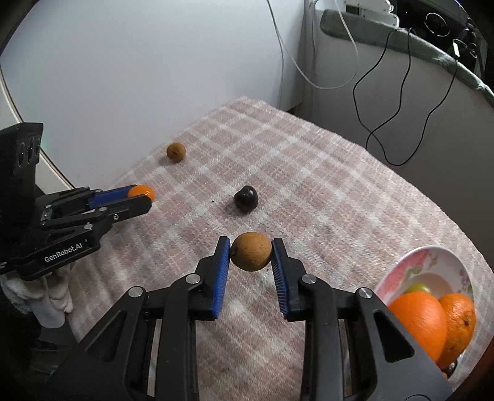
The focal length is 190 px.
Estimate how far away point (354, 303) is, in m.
0.06
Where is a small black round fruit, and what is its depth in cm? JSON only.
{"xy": [246, 199], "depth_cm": 18.5}
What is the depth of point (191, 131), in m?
0.29
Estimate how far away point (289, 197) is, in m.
0.20
